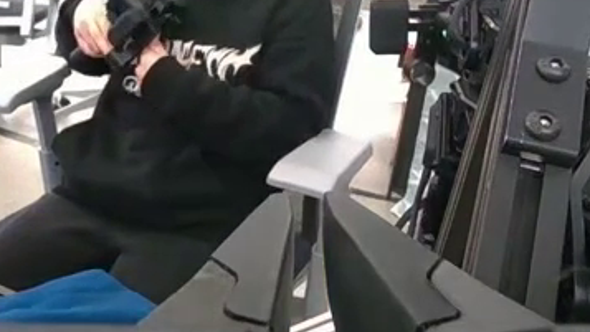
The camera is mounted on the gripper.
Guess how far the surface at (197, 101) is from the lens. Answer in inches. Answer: 23.9
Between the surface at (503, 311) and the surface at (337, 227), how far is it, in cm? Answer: 3.3
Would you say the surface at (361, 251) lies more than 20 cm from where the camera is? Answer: No
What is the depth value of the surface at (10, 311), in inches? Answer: 10.9
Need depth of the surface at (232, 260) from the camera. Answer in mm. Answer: 75
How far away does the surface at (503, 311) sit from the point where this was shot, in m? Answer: 0.064
